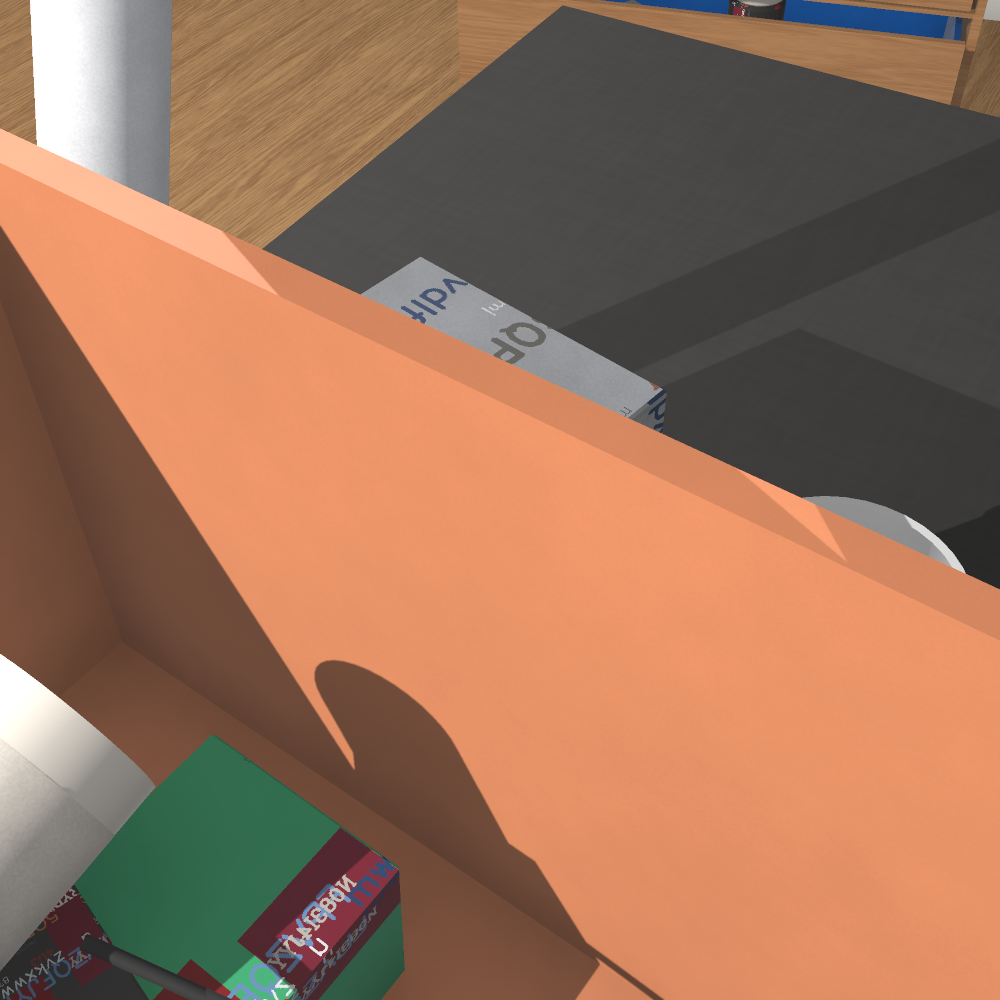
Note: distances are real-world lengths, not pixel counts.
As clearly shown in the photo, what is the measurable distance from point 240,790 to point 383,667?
0.05 metres

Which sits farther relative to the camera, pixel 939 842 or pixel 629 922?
pixel 629 922

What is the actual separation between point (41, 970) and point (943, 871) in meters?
0.22

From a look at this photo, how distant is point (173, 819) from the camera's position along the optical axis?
367 millimetres

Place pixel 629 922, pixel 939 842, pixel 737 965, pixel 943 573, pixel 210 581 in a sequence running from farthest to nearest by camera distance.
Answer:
pixel 210 581 → pixel 629 922 → pixel 737 965 → pixel 939 842 → pixel 943 573

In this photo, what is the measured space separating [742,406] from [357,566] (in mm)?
293

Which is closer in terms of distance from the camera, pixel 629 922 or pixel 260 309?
pixel 260 309

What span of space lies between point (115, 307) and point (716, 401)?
1.059ft

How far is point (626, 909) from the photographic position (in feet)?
1.23

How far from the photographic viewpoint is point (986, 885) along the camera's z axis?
267 mm

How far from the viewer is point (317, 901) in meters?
0.35

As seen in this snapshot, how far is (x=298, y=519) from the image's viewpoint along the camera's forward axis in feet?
1.16

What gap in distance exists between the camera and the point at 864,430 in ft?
1.91

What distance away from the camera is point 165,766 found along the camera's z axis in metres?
0.46

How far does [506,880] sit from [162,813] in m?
0.11

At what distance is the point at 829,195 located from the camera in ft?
2.34

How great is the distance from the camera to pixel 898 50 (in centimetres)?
159.4

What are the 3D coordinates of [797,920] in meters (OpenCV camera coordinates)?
(0.073, 0.103, 0.321)

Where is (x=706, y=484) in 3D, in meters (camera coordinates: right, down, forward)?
(0.040, -0.003, 0.251)

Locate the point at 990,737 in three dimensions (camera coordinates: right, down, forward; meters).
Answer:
(0.090, 0.044, 0.240)

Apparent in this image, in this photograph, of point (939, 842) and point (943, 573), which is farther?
point (939, 842)

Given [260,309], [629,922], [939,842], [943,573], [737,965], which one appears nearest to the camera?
[943,573]

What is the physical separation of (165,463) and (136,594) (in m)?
0.10
